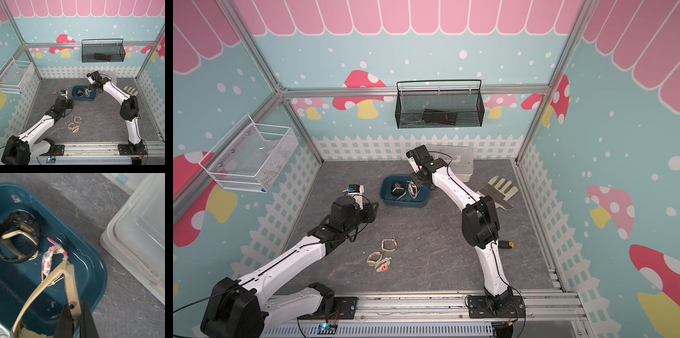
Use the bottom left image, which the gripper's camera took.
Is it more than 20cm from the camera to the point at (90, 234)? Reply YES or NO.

YES

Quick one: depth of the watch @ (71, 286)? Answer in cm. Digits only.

7.5

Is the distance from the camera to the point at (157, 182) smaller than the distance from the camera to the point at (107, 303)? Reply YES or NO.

YES

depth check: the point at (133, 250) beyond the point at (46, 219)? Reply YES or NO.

NO

